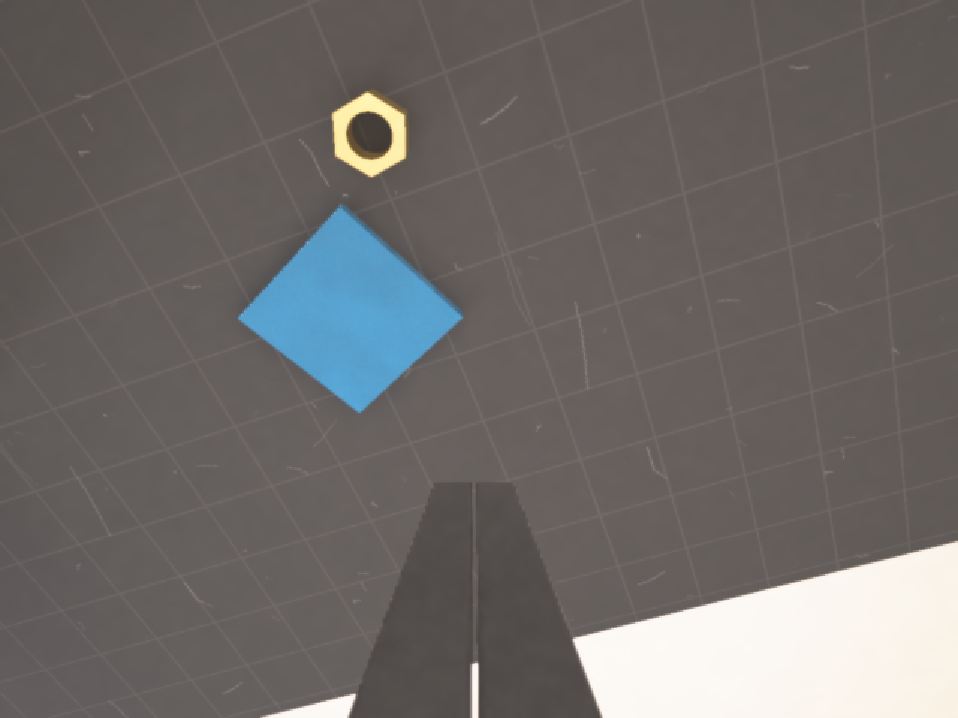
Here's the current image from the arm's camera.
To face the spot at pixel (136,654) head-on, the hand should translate fifteen centimetres left and eighteen centimetres down.
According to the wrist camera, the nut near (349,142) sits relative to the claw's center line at four centimetres up.
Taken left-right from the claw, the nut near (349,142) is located three centimetres left.
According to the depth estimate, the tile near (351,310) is twenty-two centimetres from the camera.
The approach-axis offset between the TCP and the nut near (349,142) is eleven centimetres.
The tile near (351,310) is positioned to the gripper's left.
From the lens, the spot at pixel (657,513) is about twenty-six centimetres away.
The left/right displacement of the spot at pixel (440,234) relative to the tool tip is one centimetre left.
